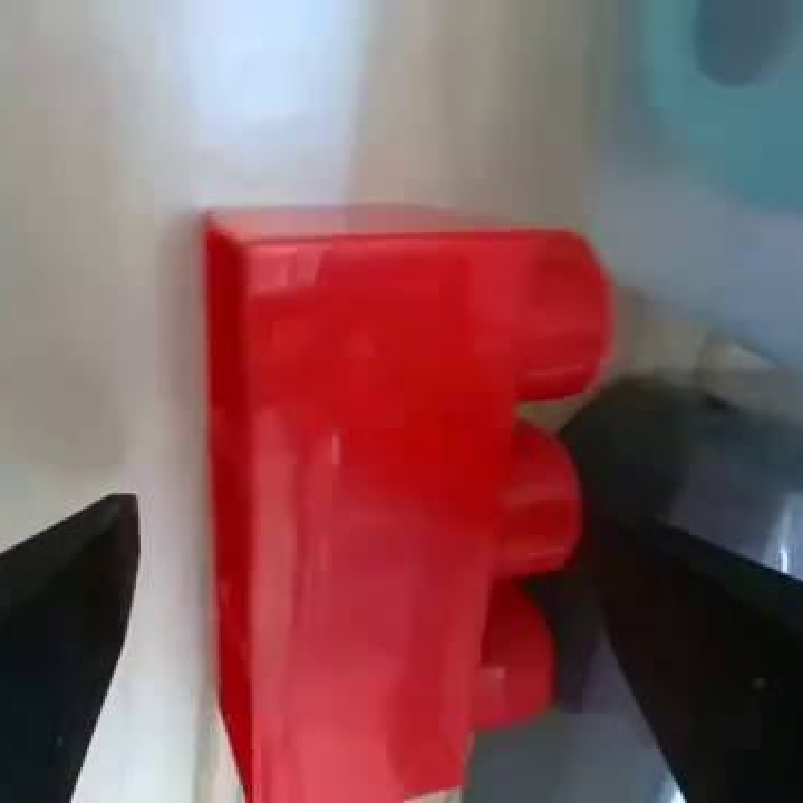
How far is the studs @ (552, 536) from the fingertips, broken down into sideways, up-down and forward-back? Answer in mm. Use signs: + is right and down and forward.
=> (+27, +0, -2)
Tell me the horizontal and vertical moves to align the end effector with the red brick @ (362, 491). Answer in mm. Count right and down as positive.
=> (-2, -13)
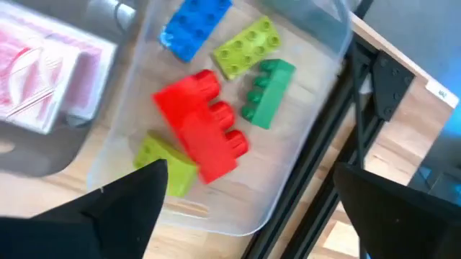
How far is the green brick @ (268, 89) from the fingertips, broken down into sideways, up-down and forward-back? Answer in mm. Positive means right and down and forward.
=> (+24, -16, +118)
